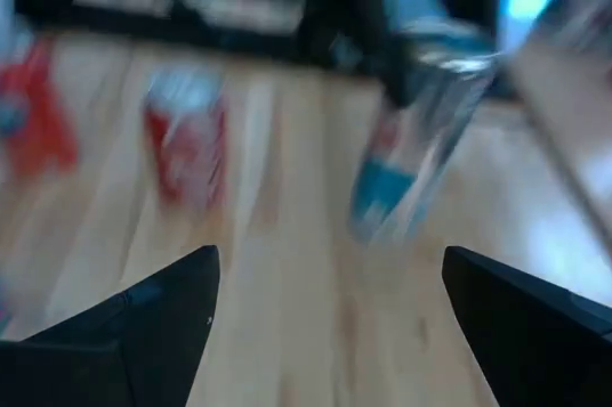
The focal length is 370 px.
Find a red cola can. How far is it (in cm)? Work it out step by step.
Location: (185, 108)
Endpoints: (147, 140), (225, 140)
Size in pixels = 225 − 147 = 78 px
Real size ≈ 5.9 cm
Depth = focal length × real size ÷ size in pixels = 370 × 5.9 ÷ 78 = 28.0 cm
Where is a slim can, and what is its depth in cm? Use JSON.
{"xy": [418, 130], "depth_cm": 21.2}
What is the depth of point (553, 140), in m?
0.286
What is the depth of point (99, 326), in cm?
6.1
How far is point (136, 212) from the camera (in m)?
0.340
